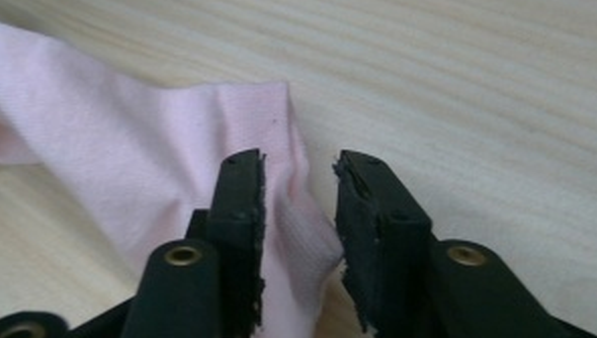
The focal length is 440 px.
pixel column 185, row 63 depth ... 17 cm
distance from camera to pixel column 510, row 330 ... 5 cm
pixel column 506, row 81 camera range ... 15 cm
pixel column 340, row 65 depth from viewpoint ... 16 cm
measured depth of pixel column 270, row 19 ... 17 cm
pixel column 1, row 140 range from camera ... 16 cm
